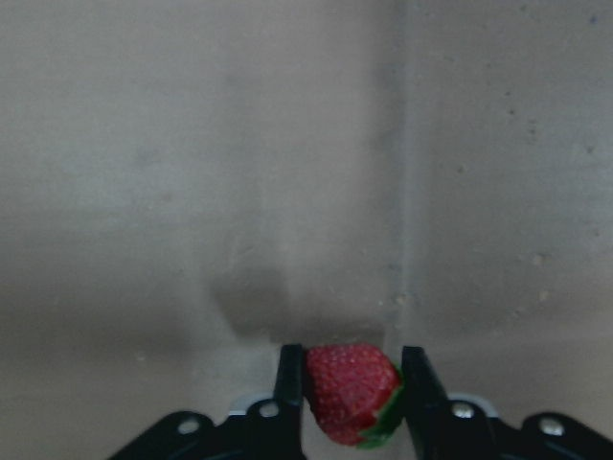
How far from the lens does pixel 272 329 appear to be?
0.155 metres

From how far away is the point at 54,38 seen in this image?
122mm

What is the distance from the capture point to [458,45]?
0.447 feet

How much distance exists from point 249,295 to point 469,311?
0.080 meters

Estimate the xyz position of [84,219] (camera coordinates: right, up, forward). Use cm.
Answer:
(-7.0, 0.3, 13.7)

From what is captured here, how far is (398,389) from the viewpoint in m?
0.135

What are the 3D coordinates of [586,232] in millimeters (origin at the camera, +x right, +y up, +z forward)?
(98, -1, 161)

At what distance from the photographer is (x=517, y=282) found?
16.2 centimetres

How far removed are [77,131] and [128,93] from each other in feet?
0.062

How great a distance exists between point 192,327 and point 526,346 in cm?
12.4

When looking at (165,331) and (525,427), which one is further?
(165,331)

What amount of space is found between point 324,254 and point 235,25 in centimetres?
7.5

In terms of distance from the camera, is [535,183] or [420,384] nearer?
[420,384]

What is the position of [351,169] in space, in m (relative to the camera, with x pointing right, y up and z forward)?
(0.012, 0.019, 0.143)

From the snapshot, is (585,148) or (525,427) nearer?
(525,427)

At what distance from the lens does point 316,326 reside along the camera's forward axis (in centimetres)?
15.7

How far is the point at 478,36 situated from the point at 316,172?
6.4cm

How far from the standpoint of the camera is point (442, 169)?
0.481 feet

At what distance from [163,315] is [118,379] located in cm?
2.9

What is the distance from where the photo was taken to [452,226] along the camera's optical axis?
0.153 m

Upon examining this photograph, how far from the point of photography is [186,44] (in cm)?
12.6
